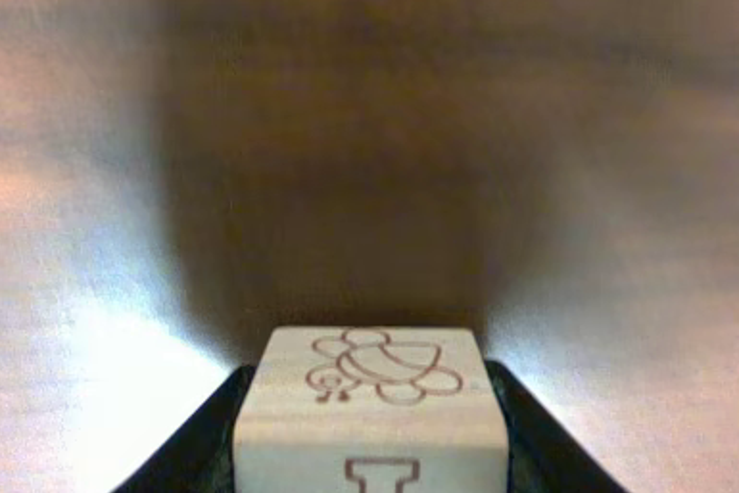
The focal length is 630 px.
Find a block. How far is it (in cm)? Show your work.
Location: (371, 446)
Opposite edges: (235, 431), (505, 431)
Size in pixels = 505 - 235 = 270 px
True size: about 3.2 cm
Depth = focal length * true size / size in pixels = 630 * 3.2 / 270 = 7.5 cm
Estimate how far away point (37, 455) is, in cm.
10.6
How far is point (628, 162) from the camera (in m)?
0.091
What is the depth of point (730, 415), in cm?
10.5
